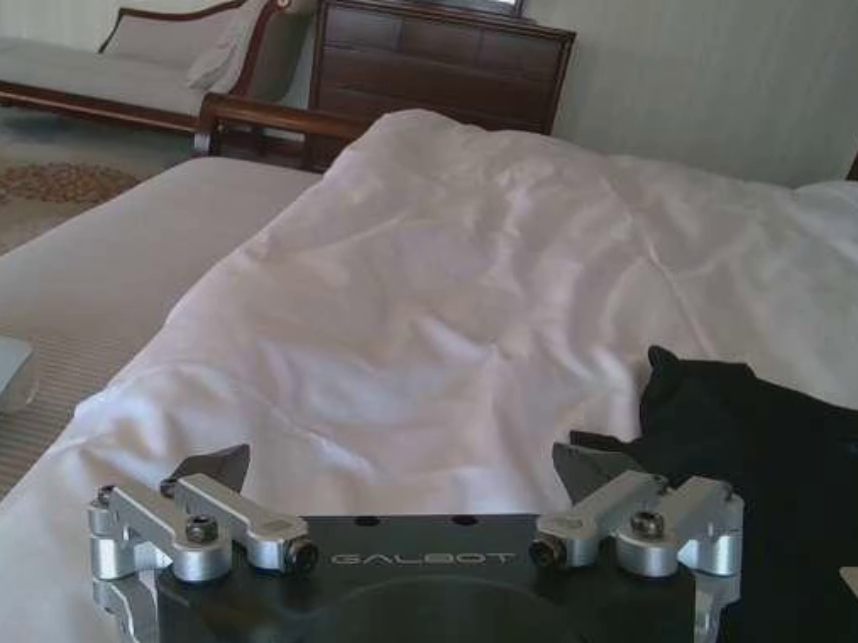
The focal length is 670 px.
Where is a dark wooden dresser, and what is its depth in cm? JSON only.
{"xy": [489, 71], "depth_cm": 297.5}
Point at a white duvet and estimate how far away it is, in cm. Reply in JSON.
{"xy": [456, 305], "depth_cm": 66.3}
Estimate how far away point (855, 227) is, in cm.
117.1
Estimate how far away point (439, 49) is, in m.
2.972
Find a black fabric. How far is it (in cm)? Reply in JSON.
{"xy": [816, 469], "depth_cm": 48.0}
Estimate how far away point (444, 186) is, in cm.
104.8
